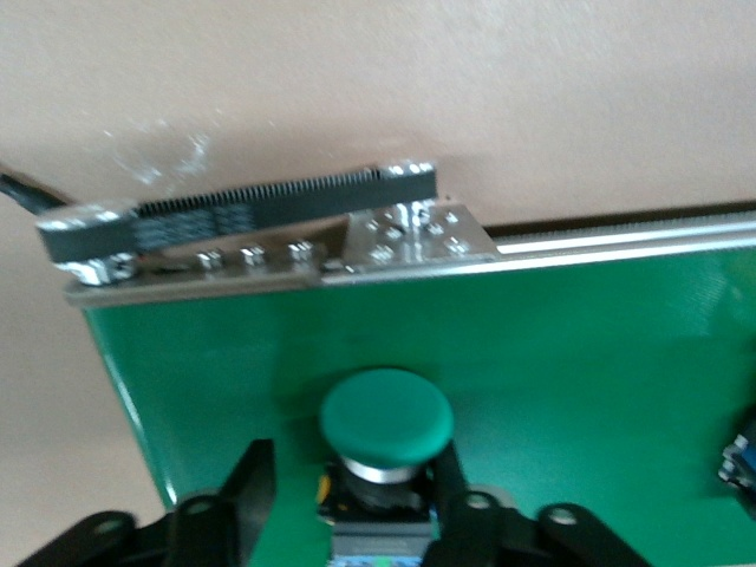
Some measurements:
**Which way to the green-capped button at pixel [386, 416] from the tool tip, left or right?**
Right.

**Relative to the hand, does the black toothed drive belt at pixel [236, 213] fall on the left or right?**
Left.

